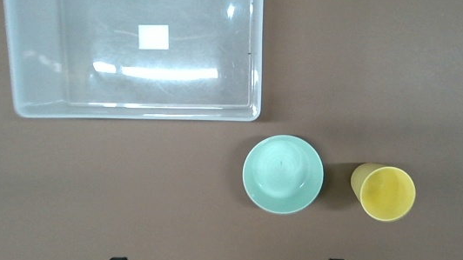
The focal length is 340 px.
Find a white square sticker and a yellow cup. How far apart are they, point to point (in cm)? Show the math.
White square sticker: at (152, 35), depth ≈ 51.4 cm
Yellow cup: at (384, 189), depth ≈ 52.2 cm
Gap across the image ≈ 42.8 cm
Depth gap = 52.2 − 51.4 = 0.8 cm
Total distance = √(gap across the image² + depth gap²) = √(42.8² + 0.8²) = 42.8 cm
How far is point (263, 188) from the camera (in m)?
0.547
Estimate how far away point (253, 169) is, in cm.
54.4
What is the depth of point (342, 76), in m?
0.519
